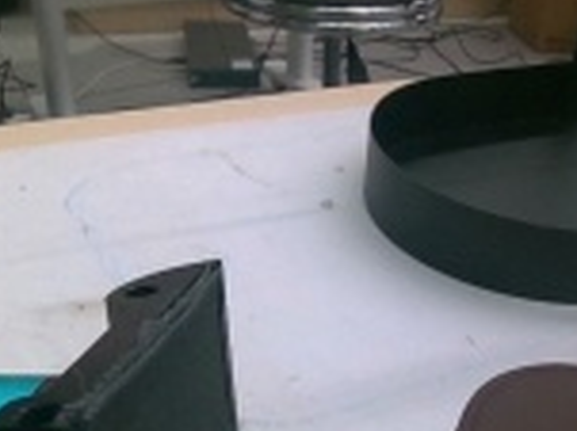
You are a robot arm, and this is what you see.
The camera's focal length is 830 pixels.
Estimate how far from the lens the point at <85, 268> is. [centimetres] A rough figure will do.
30 centimetres
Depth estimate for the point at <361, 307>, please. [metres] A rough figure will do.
0.28 metres
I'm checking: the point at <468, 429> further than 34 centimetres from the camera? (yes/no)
no
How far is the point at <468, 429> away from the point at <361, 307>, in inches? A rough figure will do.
4 inches
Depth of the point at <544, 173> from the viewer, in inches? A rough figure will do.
15 inches
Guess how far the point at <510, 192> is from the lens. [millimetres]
355 millimetres
